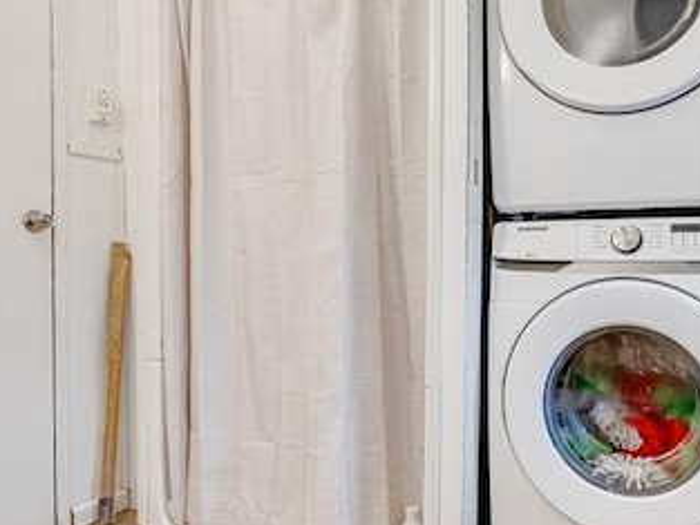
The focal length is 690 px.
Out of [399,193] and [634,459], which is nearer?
[634,459]

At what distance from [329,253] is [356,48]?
0.52 metres

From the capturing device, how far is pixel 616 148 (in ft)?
4.78

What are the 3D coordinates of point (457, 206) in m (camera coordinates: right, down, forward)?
(0.25, -0.13, 1.57)

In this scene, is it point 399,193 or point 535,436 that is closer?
point 535,436

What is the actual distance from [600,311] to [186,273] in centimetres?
119

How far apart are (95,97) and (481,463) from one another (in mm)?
1575

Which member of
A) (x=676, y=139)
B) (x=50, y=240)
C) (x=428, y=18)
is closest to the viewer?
(x=676, y=139)

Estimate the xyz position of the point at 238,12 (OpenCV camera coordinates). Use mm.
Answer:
(-307, -706, 1931)

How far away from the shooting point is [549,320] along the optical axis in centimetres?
148

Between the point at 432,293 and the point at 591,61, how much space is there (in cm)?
65

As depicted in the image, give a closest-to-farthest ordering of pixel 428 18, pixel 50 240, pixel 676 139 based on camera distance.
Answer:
pixel 676 139 → pixel 428 18 → pixel 50 240

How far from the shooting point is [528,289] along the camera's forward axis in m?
1.54

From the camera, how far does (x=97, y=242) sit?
2223 mm

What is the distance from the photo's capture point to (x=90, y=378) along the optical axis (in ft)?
7.31

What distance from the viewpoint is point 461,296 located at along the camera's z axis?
158 centimetres

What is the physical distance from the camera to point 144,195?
2.10 metres

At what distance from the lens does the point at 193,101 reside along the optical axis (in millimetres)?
1981

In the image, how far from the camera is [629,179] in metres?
1.45

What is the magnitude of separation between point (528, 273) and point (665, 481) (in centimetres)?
53

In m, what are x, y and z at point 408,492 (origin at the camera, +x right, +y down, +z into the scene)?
(0.16, 0.61, 1.87)

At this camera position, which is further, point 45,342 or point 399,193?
point 45,342

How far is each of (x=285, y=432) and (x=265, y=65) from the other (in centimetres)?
99
